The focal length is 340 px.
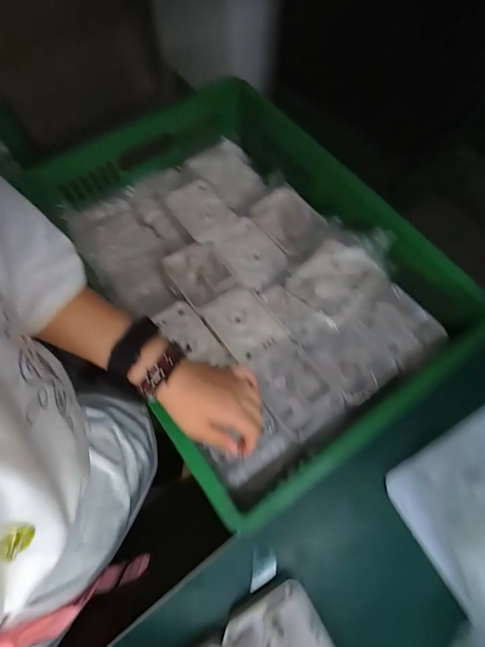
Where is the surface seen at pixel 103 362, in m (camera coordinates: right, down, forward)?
(-0.132, 0.037, 0.328)

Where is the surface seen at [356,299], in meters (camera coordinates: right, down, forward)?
(0.170, -0.035, 0.513)

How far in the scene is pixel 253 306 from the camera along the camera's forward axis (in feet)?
1.923

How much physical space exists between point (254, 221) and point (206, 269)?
0.133 meters

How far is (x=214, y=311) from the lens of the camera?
575mm

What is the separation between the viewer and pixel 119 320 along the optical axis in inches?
12.51

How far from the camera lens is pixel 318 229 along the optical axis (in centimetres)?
59.6

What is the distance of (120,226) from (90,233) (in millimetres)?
59

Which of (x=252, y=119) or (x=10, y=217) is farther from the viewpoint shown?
(x=252, y=119)

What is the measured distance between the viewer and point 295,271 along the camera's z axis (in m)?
0.560

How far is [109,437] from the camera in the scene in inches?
15.42

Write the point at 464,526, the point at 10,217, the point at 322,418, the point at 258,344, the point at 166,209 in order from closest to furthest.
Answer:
the point at 10,217 < the point at 464,526 < the point at 322,418 < the point at 258,344 < the point at 166,209

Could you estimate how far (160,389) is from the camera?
32.2 cm

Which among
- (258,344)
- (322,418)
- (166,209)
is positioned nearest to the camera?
(322,418)

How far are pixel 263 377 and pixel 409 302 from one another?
0.893 feet

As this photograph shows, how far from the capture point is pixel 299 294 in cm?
56.0

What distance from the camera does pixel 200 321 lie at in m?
0.568

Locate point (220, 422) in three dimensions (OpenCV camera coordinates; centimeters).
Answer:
(-2.2, 9.6, 33.6)

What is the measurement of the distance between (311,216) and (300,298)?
18.0cm

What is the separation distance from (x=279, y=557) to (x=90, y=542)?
1.013 feet

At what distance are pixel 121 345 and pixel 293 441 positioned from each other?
0.286m

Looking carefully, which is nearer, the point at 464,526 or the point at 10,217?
the point at 10,217

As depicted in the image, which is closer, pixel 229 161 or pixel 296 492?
pixel 296 492
